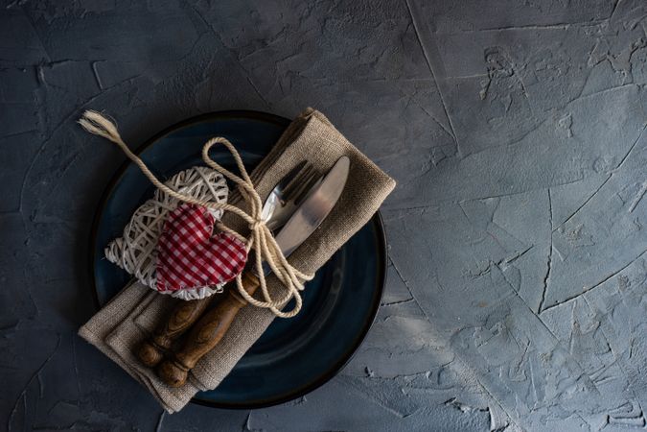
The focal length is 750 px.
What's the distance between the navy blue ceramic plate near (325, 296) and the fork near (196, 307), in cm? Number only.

12.6

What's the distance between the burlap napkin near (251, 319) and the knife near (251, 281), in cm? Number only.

4.5

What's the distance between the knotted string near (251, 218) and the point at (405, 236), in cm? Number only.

18.0

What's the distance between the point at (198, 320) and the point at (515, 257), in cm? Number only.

31.9

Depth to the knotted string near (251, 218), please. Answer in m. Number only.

0.637

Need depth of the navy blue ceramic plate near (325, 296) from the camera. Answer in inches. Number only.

28.0

